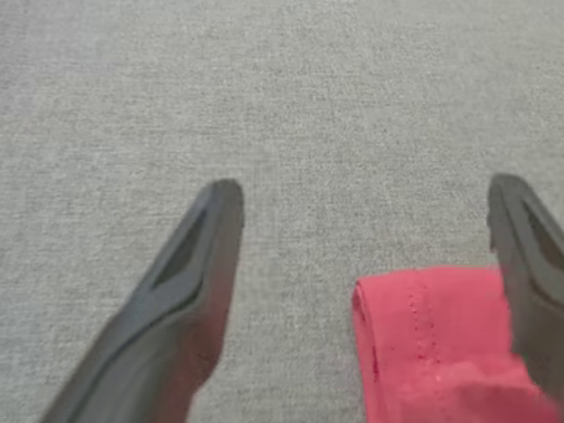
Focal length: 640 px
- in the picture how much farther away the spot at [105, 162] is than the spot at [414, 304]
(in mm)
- The gap is 48mm.
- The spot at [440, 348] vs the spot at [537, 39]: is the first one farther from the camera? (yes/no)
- no
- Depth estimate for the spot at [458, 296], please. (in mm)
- That's 172mm.
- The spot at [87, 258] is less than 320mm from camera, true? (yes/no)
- yes
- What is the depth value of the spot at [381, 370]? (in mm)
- The depth is 161mm.
